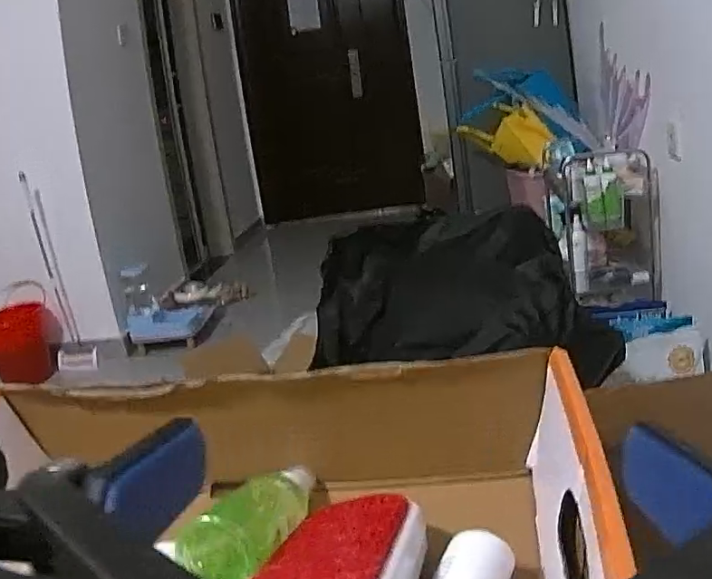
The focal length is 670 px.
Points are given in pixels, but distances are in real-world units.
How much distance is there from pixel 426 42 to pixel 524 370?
4.18 metres

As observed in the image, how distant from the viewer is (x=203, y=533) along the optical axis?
0.22 meters

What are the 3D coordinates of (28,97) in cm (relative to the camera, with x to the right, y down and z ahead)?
(-129.9, -73.4, 235.3)

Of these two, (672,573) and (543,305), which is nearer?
(672,573)

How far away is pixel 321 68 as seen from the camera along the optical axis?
167.95 inches

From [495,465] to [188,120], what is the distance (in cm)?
371.8

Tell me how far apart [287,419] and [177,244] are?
10.334 ft

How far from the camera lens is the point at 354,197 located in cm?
450.6

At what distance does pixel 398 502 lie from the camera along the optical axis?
26.8 centimetres

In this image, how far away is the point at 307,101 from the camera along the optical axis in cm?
434.1

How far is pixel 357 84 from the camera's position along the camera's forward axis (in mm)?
4273

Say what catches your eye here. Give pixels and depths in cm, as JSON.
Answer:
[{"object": "white cylinder", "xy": [471, 566], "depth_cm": 23.1}, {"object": "green bottle", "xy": [245, 525], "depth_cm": 23.2}, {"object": "red-topped white brush", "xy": [344, 548], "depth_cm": 22.2}]

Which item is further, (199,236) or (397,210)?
(397,210)

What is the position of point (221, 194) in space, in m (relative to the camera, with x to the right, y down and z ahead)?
(-0.782, -0.543, 3.831)

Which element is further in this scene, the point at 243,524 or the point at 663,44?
the point at 663,44

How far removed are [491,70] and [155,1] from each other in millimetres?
1918

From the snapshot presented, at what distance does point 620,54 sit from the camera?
5.927ft

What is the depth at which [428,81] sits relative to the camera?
4.21 m
